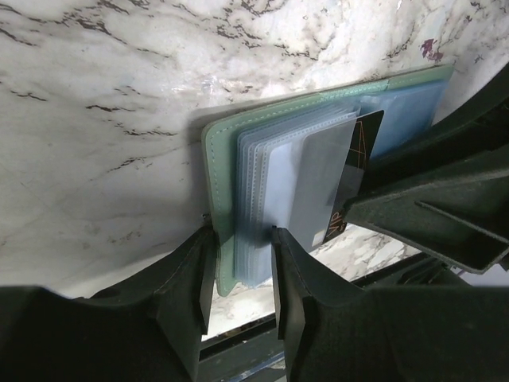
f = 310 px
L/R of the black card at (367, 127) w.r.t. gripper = right
